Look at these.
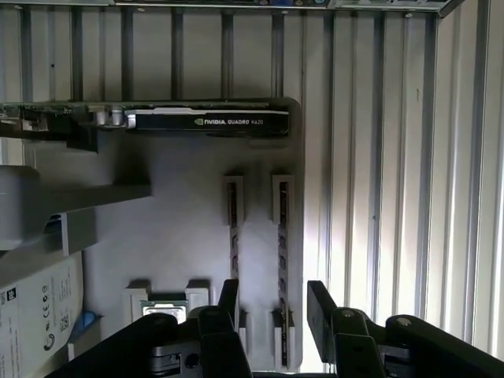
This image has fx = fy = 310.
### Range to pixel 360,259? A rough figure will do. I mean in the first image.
It's 250 millimetres away.

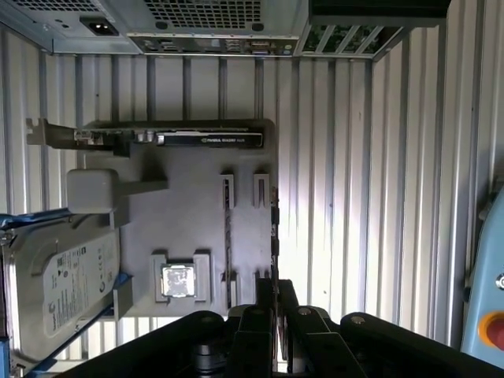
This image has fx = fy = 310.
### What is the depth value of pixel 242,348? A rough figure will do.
About 87 millimetres.

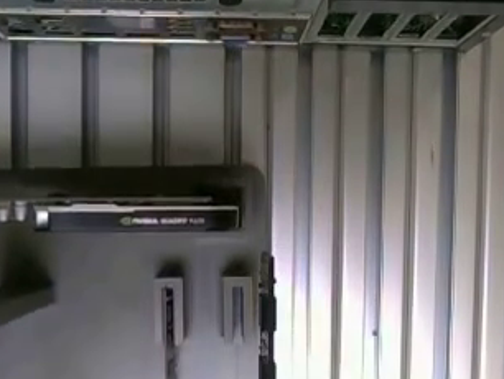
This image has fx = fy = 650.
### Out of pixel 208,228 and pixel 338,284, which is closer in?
Pretty sure it's pixel 208,228.

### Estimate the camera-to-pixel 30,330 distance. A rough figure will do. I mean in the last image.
The camera is 345 millimetres from pixel 30,330.

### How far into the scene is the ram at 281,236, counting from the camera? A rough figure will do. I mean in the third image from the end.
Its depth is about 241 millimetres.

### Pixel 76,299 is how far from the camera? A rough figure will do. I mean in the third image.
That's 347 millimetres.

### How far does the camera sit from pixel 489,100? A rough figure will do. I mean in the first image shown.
Roughly 242 millimetres from the viewpoint.

